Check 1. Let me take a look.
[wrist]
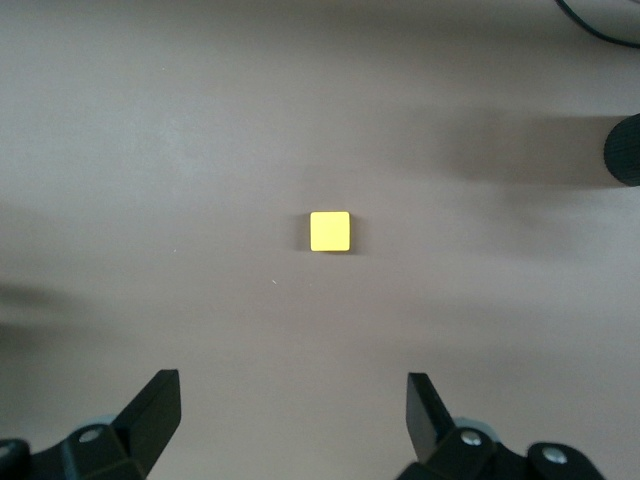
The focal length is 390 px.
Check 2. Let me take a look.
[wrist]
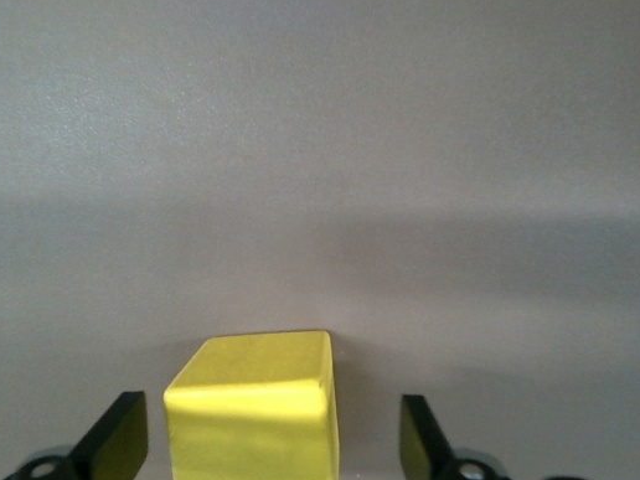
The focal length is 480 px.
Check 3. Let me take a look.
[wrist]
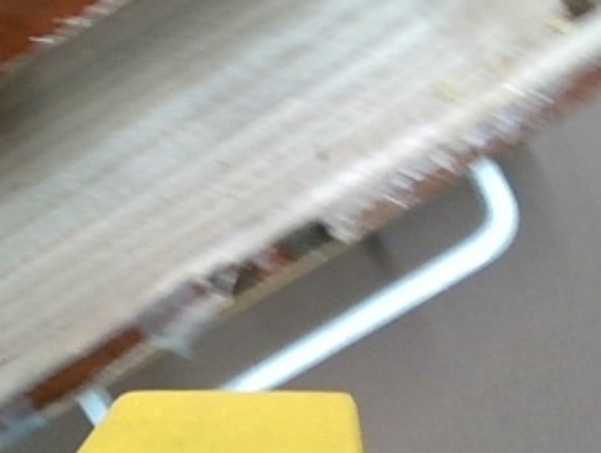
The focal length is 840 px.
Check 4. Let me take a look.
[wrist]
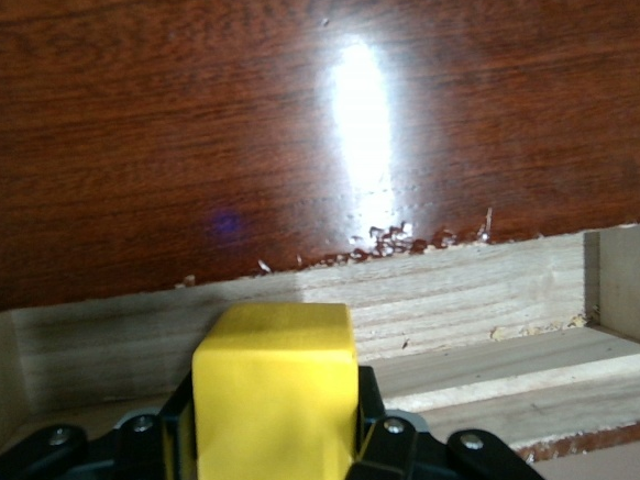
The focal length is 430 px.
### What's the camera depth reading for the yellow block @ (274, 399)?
About 13.0 centimetres

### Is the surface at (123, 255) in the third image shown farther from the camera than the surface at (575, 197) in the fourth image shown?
Yes

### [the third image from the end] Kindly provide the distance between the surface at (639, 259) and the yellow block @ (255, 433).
About 15.1 centimetres

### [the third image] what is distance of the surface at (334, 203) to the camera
About 26.4 centimetres

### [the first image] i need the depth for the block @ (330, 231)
About 49.8 centimetres

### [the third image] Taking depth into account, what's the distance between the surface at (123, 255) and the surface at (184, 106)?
About 6.0 centimetres

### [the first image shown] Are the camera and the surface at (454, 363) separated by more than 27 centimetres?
Yes

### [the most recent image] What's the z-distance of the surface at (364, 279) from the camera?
About 21.2 centimetres

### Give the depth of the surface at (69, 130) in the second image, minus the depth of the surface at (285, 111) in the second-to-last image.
-12.9 centimetres

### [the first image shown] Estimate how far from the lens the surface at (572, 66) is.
About 51.6 centimetres

